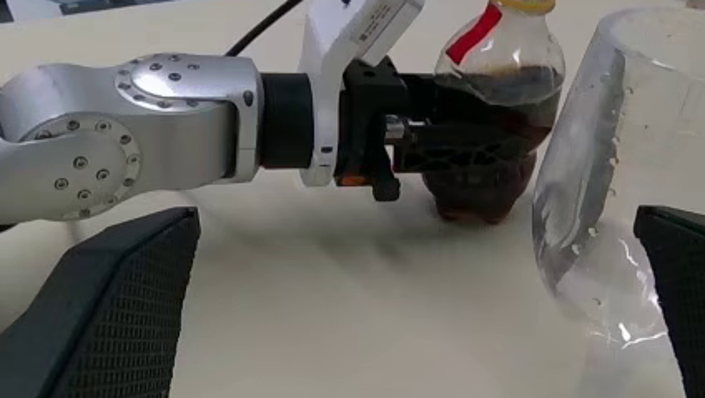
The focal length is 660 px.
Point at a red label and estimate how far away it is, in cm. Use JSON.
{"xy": [489, 19], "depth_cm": 32.1}
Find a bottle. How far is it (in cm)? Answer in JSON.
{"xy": [504, 60], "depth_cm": 32.0}
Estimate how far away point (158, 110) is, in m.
0.286
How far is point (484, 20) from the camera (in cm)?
32.2
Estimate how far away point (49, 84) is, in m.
0.274
